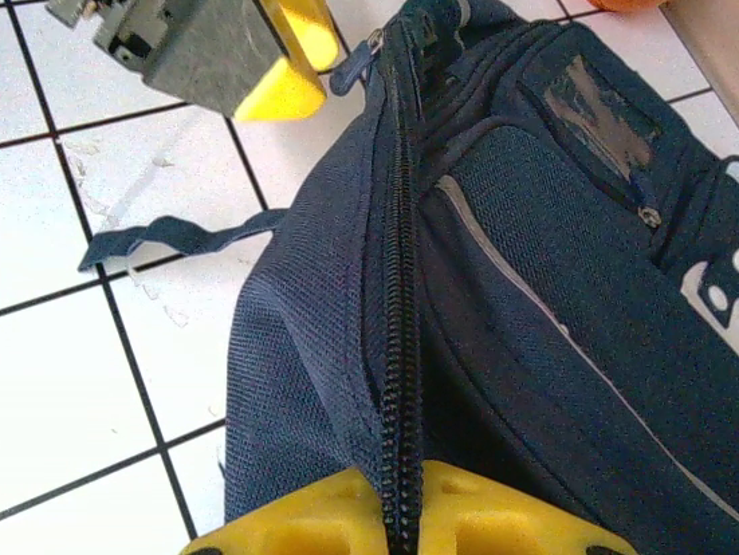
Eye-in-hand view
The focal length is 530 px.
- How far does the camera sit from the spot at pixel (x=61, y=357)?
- Close to 11.1 inches.
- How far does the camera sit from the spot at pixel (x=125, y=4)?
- Close to 7.5 inches.
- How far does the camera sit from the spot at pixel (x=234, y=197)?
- Close to 13.1 inches.
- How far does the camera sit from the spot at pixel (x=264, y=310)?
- Close to 4.3 inches.
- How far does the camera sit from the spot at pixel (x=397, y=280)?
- Close to 3.6 inches.
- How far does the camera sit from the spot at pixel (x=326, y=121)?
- Close to 14.3 inches.
